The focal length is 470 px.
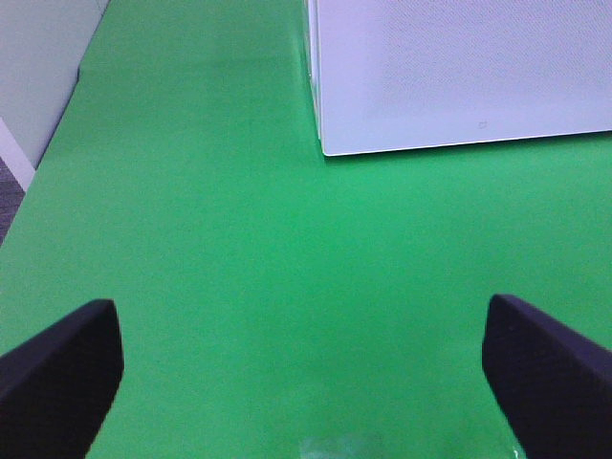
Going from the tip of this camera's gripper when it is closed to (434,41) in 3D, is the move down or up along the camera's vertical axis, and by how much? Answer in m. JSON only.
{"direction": "up", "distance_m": 0.191}

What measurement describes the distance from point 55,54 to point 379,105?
462 mm

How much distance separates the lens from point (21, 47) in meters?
0.57

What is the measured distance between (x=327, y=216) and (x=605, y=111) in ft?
1.09

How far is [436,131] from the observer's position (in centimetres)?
52.9

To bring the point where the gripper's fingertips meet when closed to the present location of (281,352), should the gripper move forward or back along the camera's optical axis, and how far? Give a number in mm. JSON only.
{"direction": "forward", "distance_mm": 278}

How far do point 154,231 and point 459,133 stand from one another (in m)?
0.35

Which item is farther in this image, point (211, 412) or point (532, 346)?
point (211, 412)

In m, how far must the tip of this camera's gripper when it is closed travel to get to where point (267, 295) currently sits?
0.32

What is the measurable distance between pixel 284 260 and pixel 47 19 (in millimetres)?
479

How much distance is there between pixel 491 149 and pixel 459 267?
0.18 m

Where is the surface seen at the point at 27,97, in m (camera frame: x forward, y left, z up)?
(0.576, 0.335, 0.135)

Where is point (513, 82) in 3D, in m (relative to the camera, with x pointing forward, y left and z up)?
(0.492, -0.216, 0.130)

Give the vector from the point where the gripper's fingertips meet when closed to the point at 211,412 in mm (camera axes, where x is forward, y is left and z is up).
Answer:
(248, 72, -126)

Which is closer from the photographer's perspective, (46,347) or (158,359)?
(46,347)

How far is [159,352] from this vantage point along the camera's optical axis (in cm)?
40.6

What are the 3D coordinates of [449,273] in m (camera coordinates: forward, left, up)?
(0.442, -0.136, -0.060)

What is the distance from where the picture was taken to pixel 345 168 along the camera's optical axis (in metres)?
0.55

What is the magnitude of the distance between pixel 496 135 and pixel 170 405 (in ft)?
1.43

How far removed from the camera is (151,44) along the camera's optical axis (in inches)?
30.30

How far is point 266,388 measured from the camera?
379 millimetres

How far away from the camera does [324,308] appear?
42.5 cm

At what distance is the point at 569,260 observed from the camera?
44.3cm

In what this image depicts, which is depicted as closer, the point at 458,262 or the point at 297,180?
the point at 458,262

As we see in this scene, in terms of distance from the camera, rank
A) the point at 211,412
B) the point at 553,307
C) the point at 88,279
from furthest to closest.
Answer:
the point at 88,279 > the point at 553,307 > the point at 211,412

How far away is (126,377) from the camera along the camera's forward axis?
393 mm

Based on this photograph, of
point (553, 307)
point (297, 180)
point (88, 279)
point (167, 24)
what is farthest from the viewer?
point (167, 24)
